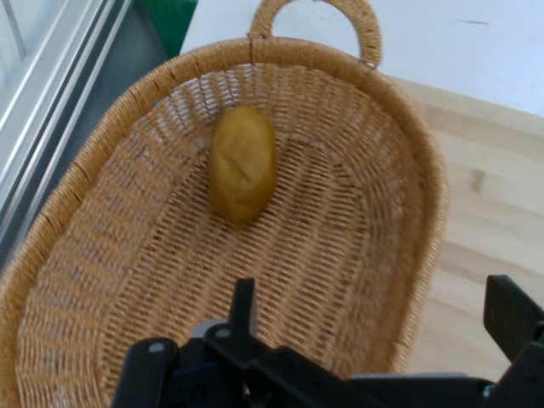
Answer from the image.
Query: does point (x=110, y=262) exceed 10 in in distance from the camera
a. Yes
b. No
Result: a
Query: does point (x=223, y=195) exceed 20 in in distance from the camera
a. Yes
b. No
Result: b
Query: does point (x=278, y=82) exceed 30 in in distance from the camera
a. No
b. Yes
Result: a
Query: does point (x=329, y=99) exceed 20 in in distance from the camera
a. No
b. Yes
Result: a
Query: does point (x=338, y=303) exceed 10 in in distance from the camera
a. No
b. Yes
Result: b
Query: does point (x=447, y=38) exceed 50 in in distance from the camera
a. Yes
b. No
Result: b
